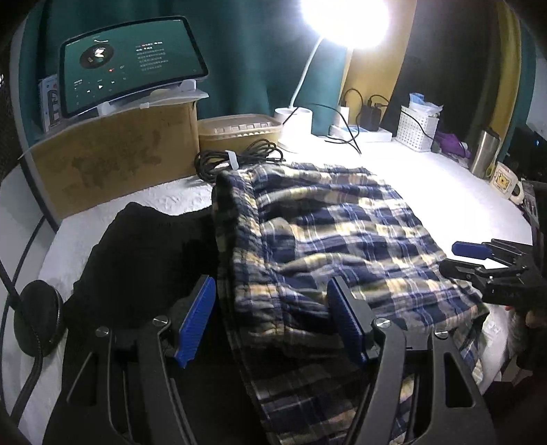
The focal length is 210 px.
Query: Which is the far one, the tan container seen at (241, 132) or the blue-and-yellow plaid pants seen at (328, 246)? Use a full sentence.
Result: Of the tan container seen at (241, 132) and the blue-and-yellow plaid pants seen at (328, 246), the one sitting further away is the tan container.
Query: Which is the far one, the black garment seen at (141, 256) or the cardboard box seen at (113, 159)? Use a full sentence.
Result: Of the black garment seen at (141, 256) and the cardboard box seen at (113, 159), the one sitting further away is the cardboard box.
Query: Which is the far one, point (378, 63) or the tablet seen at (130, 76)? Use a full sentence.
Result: Of point (378, 63) and the tablet seen at (130, 76), the one sitting further away is point (378, 63).
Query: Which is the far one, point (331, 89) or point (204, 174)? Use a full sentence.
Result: Of point (331, 89) and point (204, 174), the one sitting further away is point (331, 89).
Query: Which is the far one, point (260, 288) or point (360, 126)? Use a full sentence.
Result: Of point (260, 288) and point (360, 126), the one sitting further away is point (360, 126).
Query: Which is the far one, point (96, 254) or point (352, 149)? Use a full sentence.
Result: Of point (96, 254) and point (352, 149), the one sitting further away is point (352, 149).
